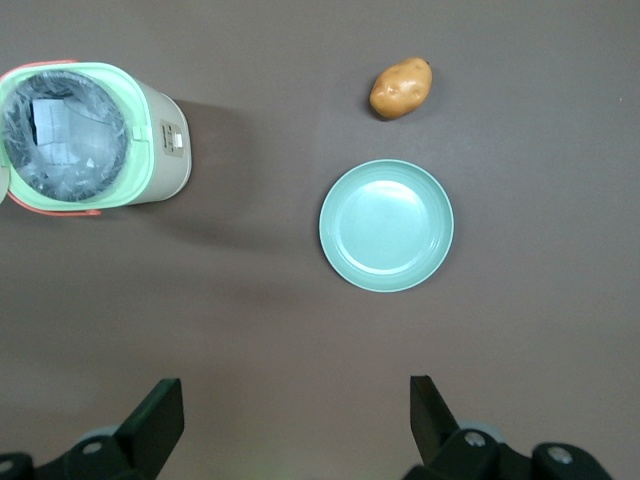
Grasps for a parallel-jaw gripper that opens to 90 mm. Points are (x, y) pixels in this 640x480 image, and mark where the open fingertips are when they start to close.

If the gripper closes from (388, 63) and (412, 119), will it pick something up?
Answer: Yes

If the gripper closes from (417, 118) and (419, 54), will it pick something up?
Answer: Yes

